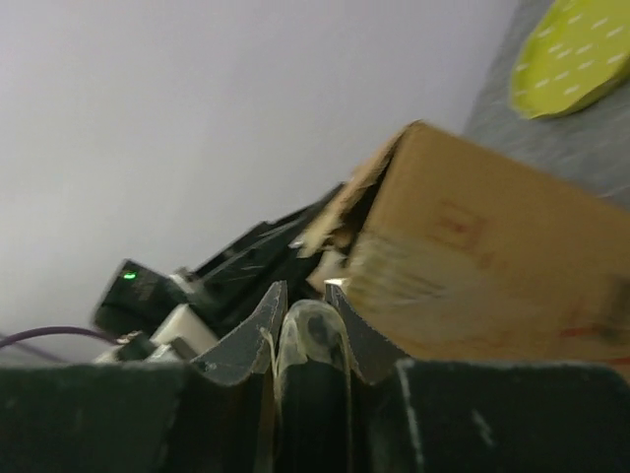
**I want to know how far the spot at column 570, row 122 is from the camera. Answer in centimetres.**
That's 42.3 cm.

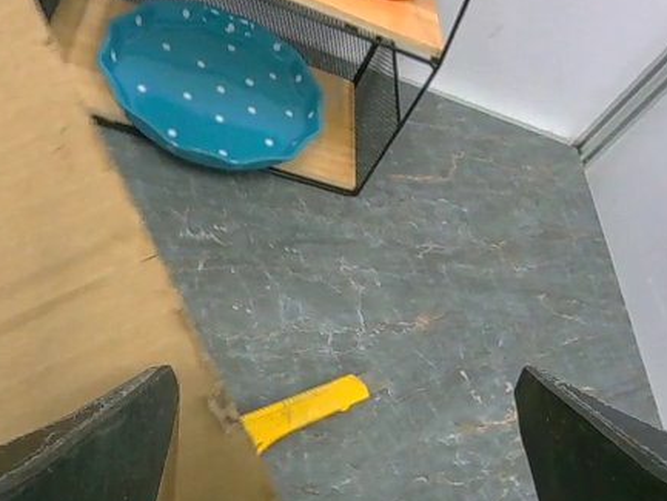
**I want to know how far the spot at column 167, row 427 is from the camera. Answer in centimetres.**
That's 14.2 cm.

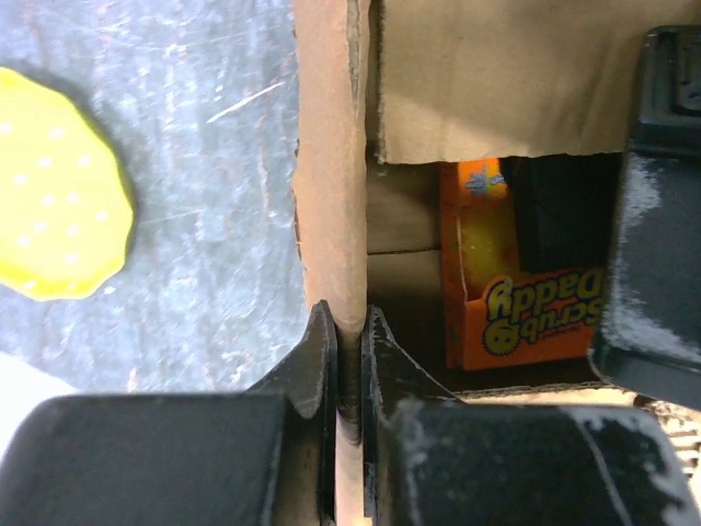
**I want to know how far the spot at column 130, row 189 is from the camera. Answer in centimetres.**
That's 36.4 cm.

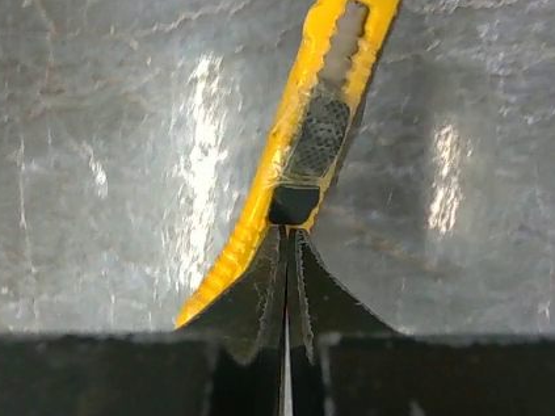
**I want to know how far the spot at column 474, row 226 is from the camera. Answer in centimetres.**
That's 15.2 cm.

